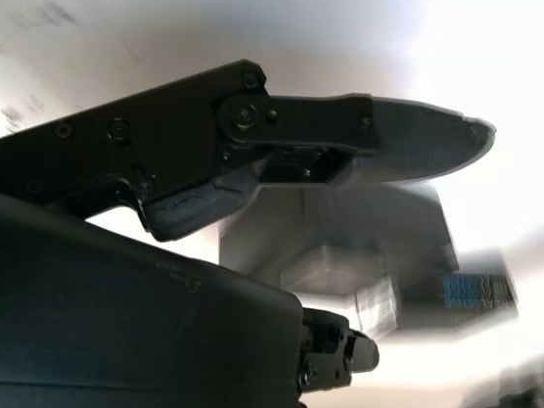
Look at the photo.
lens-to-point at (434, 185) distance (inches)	7
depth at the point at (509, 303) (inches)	12
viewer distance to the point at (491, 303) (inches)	12
